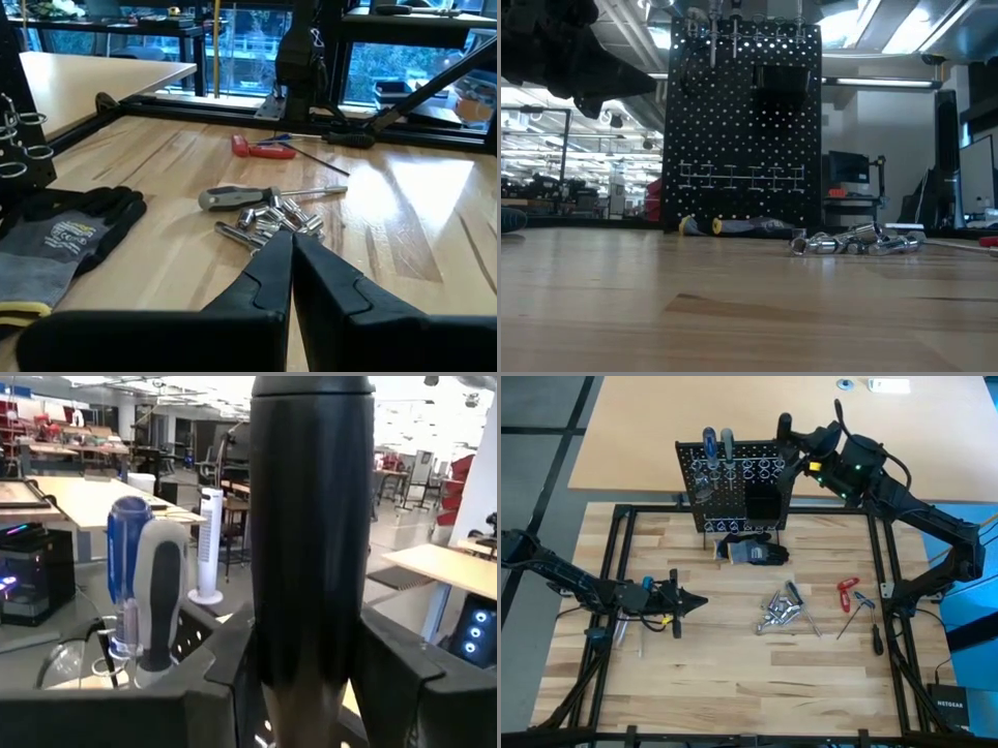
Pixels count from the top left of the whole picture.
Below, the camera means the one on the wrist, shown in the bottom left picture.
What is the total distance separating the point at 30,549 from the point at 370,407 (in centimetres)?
247.9

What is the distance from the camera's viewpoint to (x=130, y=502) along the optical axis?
0.211m

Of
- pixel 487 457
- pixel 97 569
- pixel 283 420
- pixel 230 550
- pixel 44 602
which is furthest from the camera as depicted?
pixel 487 457

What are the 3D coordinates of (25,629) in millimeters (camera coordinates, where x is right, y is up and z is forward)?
(-1395, -424, 2166)

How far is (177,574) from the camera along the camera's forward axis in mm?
188

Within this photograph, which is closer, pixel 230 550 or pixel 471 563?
pixel 471 563

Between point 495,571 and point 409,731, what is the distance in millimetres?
2443

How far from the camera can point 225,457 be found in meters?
3.979

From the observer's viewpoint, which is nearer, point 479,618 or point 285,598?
point 285,598

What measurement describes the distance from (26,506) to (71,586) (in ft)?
2.861

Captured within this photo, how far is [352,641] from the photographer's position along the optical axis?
0.291ft

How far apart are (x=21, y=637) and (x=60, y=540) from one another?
674 millimetres

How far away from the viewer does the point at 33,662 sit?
1.891 m

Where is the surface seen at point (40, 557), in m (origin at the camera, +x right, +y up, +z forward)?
(-1.325, 0.031, 2.205)

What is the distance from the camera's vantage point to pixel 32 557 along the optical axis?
212.7 centimetres

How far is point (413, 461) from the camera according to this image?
4798mm

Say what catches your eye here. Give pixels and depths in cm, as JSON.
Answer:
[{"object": "black-handled screwdriver", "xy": [310, 530], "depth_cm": 7.3}, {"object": "blue-handled screwdriver", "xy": [125, 573], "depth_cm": 21.5}, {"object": "grey-handled screwdriver", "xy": [161, 605], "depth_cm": 19.0}]

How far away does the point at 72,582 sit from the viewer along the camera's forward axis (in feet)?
8.326
